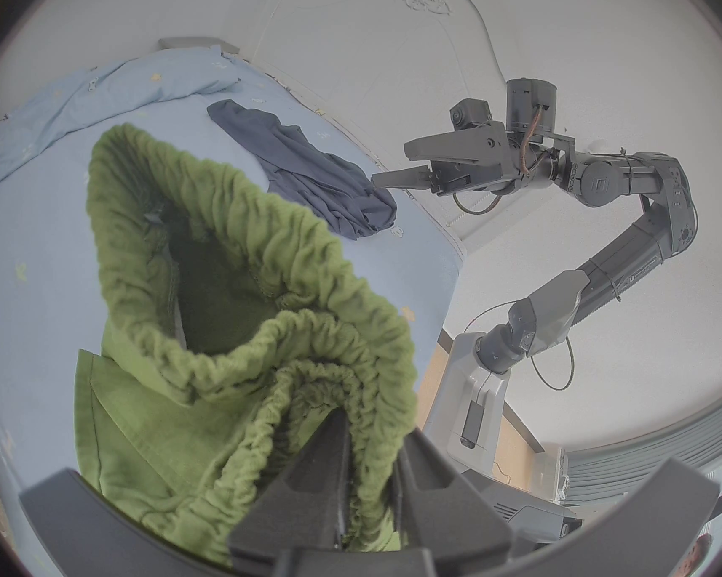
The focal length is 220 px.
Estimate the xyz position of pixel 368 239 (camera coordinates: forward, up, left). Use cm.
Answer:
(47.2, 10.7, -1.6)

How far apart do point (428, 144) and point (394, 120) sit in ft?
2.245

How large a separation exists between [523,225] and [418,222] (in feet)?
1.162

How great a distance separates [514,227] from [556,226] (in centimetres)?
14.0

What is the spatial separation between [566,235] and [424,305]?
55.4 centimetres

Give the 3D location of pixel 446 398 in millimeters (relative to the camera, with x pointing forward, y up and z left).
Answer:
(348, -197, -152)

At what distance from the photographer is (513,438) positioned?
1174 millimetres

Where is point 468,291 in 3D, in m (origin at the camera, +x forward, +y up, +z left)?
(0.823, -0.012, -0.433)

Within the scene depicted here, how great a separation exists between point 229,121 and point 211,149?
0.105 metres

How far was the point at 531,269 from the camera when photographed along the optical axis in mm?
640

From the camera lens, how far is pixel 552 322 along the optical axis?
0.270m

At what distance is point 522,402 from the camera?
40.87 inches

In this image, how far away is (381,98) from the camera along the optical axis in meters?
0.598

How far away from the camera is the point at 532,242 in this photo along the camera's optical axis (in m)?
0.597

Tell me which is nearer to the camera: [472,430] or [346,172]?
[472,430]

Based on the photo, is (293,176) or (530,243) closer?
(293,176)

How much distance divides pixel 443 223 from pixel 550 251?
15.07 inches

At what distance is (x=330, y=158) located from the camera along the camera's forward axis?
51.4cm

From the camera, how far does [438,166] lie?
8.62 inches

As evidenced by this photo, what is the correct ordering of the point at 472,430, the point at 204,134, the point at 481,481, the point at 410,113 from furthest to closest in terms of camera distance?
the point at 410,113 → the point at 204,134 → the point at 472,430 → the point at 481,481

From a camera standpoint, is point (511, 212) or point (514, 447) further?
point (514, 447)

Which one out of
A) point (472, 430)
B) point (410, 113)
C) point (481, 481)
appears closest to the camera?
point (481, 481)

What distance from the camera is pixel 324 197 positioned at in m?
0.414
